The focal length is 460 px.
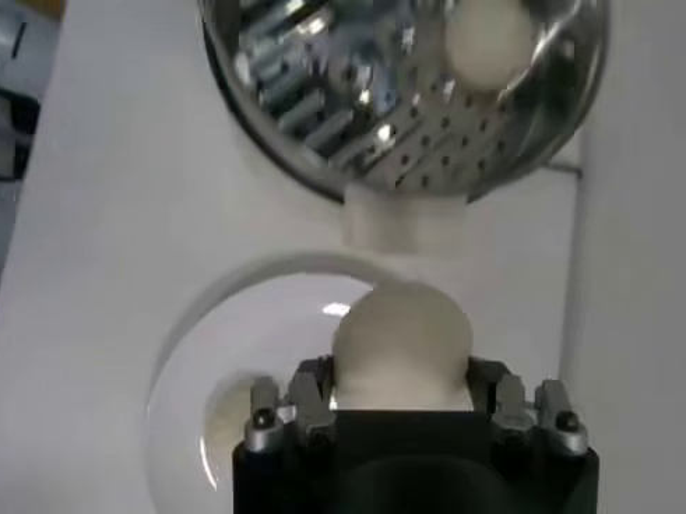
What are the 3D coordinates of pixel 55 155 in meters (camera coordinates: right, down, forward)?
(-0.278, -0.098, 0.463)

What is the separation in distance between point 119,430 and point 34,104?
77.4cm

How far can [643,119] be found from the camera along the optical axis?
481 mm

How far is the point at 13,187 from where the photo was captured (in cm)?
93.0

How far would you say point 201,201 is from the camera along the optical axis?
1.576 ft

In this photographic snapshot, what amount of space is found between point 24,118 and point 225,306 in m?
0.747

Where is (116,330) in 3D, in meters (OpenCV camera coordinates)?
(-0.218, 0.071, 0.457)

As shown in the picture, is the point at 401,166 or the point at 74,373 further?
the point at 74,373

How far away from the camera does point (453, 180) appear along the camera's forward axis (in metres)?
0.376

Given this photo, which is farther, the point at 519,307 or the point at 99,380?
the point at 519,307

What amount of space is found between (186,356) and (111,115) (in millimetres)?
252

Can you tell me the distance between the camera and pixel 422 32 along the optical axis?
1.237ft

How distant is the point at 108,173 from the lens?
46.9 centimetres

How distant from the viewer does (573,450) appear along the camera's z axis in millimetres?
137

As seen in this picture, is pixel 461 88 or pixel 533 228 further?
pixel 533 228

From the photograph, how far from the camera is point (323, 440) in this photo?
14.6 cm

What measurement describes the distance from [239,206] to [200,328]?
0.131 m
